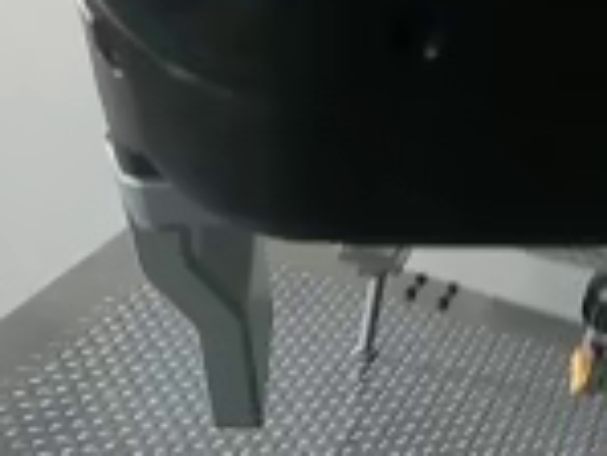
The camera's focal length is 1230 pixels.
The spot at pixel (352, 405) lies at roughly 35.4 inches from the camera.
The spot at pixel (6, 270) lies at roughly 75.1 inches from the camera.
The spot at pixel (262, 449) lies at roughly 32.9 inches from the camera.
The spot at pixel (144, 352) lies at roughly 36.5 inches from the camera.
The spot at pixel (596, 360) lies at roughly 30.2 inches from the camera.
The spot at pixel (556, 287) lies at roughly 61.7 inches from the camera.
